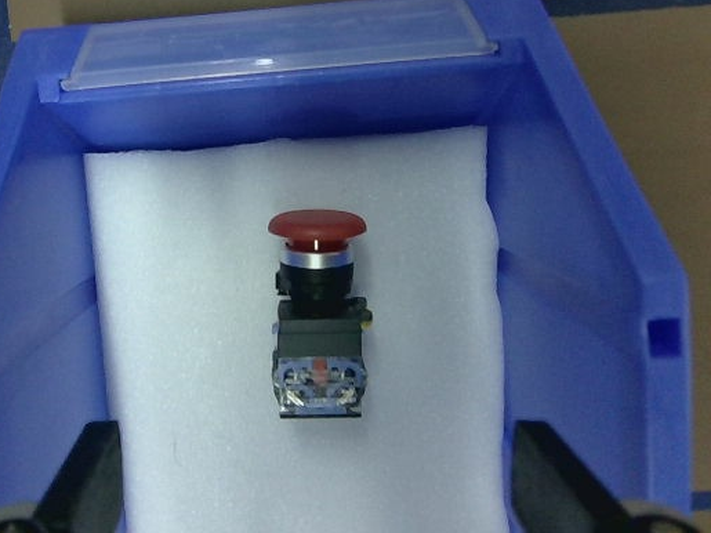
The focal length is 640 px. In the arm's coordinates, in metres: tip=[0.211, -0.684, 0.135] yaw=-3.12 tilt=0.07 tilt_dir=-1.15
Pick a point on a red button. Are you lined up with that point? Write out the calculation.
Red button: at (311, 229)
Going straight down, the gripper lands at: (313, 343)
Error right in the picture ≈ 0.001 m
Error up in the picture ≈ 0.044 m
Picture right, in the arm's axes = (cos(yaw), sin(yaw)) = (cos(-3.12), sin(-3.12)) = (-1.000, -0.022)
Picture up, in the arm's axes = (-sin(yaw), cos(yaw)) = (0.022, -1.000)
Move = error right · picture right + error up · picture up = 0.001 · (-1.000, -0.022) + 0.044 · (0.022, -1.000) = (0.000, -0.044) m
Target = tip + move = (0.211, -0.684) + (0.000, -0.044) = (0.211, -0.728) m
Length of the move = √(0.000² + (-0.044)²) = 0.044 m
Lined up (within 0.02 m)? 0.044 ≥ 0.02, so no
